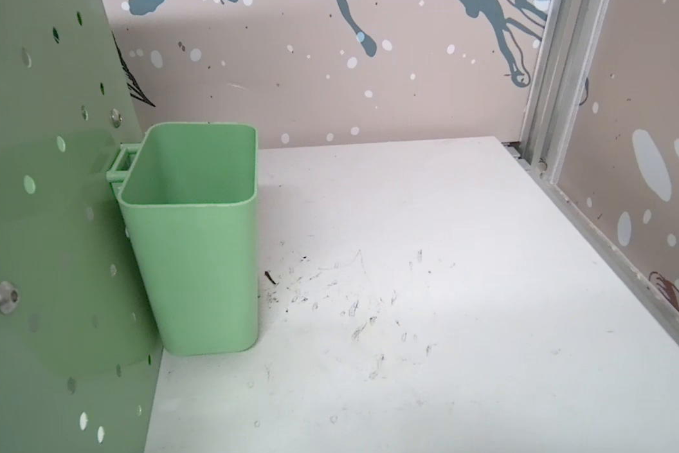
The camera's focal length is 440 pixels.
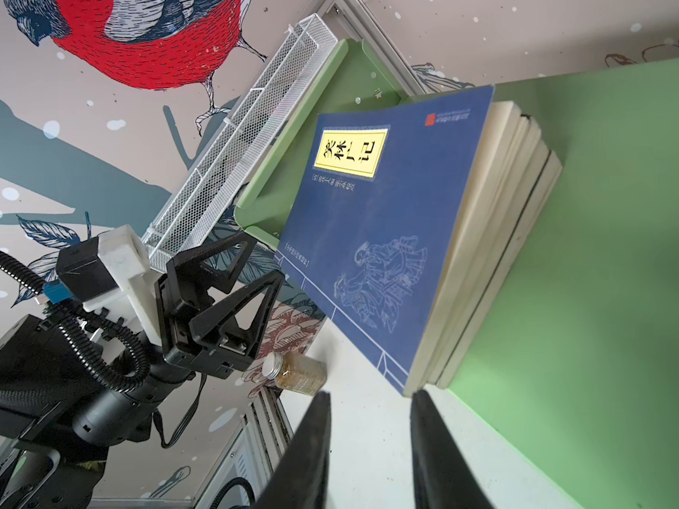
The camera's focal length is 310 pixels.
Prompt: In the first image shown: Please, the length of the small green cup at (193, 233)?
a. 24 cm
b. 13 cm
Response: b

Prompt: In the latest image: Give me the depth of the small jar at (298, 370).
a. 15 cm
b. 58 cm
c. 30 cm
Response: b

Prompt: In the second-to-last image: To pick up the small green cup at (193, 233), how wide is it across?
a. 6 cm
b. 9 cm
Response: a

